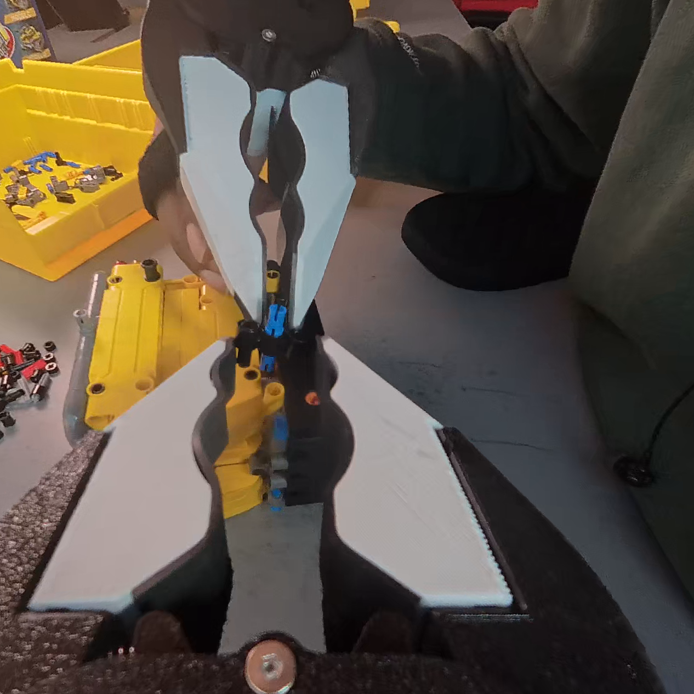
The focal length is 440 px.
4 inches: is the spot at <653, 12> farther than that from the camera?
yes
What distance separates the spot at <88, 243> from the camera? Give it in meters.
0.363
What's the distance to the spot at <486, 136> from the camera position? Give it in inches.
13.5
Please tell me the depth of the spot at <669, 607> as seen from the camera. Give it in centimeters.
19.1
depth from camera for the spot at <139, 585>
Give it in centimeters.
5.8
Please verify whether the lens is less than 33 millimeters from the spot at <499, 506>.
no
